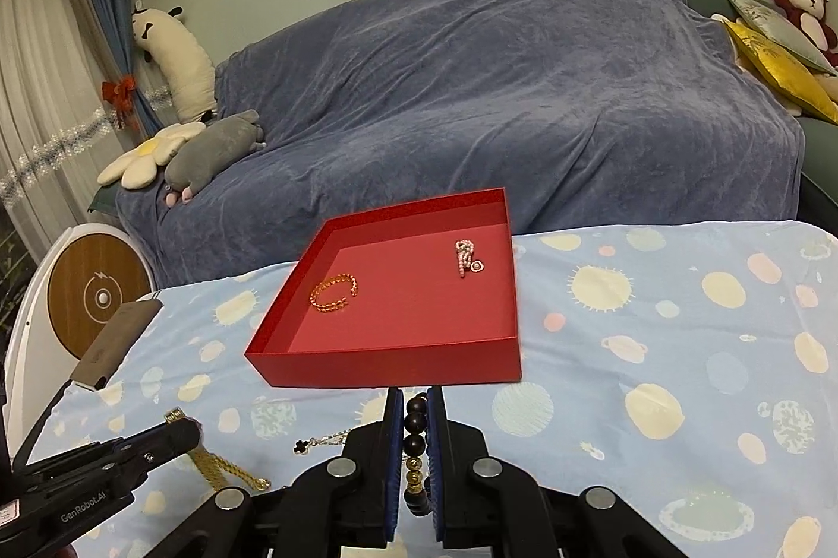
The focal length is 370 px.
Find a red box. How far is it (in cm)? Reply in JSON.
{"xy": [396, 367], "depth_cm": 27.9}
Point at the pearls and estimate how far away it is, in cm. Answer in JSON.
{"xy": [468, 259], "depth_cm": 38.8}
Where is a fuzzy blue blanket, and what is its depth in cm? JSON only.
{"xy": [503, 94], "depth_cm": 90.5}
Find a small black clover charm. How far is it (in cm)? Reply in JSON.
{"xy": [301, 444], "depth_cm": 27.6}
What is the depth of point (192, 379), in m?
0.374
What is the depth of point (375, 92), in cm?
106.3
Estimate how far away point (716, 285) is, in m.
0.272
